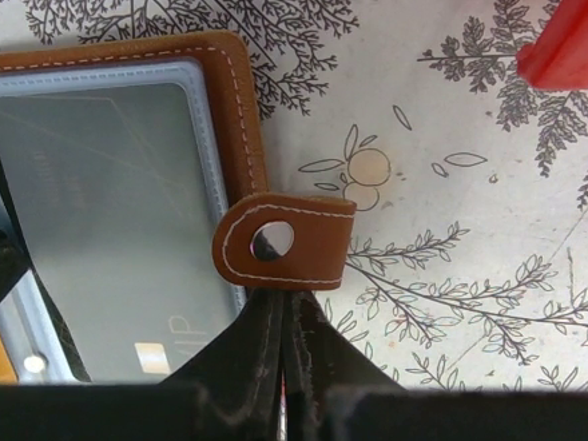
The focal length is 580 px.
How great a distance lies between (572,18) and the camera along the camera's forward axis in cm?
7.6

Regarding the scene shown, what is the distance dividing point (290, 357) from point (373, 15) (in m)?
0.072

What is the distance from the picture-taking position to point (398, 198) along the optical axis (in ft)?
0.458

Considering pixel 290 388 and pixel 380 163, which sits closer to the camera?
pixel 290 388

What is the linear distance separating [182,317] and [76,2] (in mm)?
78

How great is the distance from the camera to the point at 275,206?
4.65 inches

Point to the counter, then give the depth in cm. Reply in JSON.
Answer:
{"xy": [516, 225], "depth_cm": 14.1}

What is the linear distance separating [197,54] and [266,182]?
1.31 inches

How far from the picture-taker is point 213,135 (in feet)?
0.409

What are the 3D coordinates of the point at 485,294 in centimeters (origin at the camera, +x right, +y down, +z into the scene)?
(5.0, 1.9, 15.1)

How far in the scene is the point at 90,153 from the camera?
128 millimetres

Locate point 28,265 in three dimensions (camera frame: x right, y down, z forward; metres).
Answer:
(-0.067, 0.011, 0.145)

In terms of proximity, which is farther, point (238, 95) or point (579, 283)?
point (579, 283)

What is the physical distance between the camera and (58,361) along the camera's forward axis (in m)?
0.158

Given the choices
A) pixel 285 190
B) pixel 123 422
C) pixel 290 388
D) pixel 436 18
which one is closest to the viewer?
pixel 123 422

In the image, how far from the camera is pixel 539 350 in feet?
0.518

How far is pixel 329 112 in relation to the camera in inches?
5.15

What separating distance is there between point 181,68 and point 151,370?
84 millimetres
